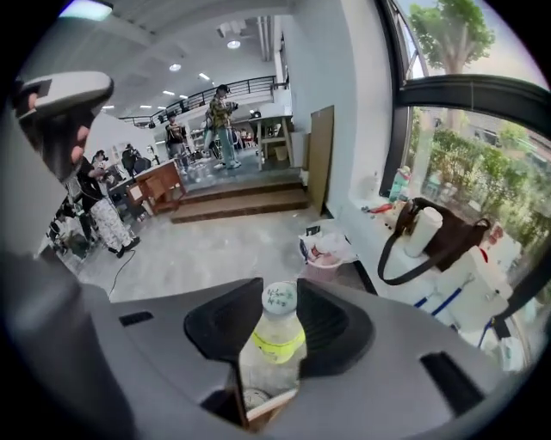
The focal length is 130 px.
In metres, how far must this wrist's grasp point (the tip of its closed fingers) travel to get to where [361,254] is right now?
0.796

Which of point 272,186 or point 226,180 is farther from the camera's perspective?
point 226,180

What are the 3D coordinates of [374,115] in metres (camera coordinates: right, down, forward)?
(0.500, -0.538, 0.493)

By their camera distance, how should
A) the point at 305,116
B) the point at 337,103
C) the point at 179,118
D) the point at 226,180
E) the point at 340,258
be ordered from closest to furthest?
the point at 340,258
the point at 337,103
the point at 305,116
the point at 226,180
the point at 179,118

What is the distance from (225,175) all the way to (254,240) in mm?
1438

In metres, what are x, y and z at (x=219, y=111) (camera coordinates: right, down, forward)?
(-0.993, -1.736, 1.675)

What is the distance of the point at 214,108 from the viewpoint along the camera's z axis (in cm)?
163.5

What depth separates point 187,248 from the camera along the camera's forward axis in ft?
3.468

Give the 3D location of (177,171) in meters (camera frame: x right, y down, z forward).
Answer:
(-1.543, -0.677, 1.598)

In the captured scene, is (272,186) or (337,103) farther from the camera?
(272,186)

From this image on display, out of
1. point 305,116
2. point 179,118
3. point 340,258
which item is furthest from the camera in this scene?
point 179,118

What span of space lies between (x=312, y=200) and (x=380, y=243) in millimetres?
1033

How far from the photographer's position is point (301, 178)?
68.64 inches

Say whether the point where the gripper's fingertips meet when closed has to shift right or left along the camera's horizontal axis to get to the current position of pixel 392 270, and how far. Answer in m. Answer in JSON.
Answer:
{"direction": "right", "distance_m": 0.461}

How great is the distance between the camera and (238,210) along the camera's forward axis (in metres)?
1.390

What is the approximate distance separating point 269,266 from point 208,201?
4.158 ft

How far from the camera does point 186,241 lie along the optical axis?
1129mm

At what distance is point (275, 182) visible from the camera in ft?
5.382

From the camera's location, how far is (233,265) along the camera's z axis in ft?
2.941

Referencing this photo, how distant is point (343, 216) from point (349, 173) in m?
0.333

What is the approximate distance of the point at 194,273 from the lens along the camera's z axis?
84.3cm

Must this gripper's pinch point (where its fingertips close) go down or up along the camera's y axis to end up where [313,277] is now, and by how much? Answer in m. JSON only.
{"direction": "down", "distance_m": 0.304}

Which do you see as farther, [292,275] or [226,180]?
[226,180]

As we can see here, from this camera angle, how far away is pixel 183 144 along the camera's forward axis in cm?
232.2

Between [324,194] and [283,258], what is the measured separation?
679 millimetres

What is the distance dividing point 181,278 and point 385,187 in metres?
1.614

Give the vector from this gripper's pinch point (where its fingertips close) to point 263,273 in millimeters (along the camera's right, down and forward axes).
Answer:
(-110, 340, 728)
